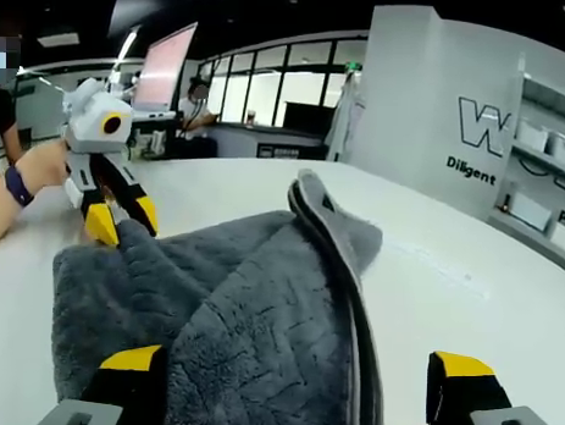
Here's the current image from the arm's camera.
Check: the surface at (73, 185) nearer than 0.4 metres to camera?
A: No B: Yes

B

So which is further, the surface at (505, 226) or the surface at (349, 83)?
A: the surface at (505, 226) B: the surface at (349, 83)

B

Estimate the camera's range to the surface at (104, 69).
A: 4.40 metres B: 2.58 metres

A

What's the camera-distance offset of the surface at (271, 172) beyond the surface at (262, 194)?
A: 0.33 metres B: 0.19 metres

B

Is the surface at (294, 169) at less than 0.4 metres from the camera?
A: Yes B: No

B

